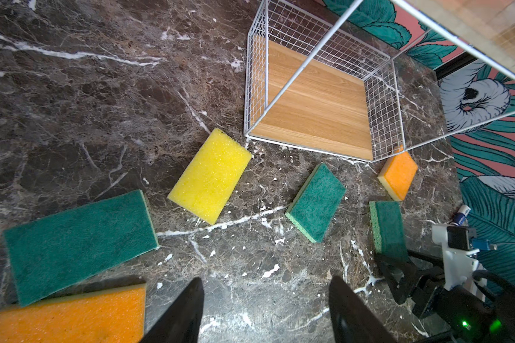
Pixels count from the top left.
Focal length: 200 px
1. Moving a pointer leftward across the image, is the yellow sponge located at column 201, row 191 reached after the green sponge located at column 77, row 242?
No.
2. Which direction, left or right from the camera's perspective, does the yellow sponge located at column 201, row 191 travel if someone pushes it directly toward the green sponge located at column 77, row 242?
Left.
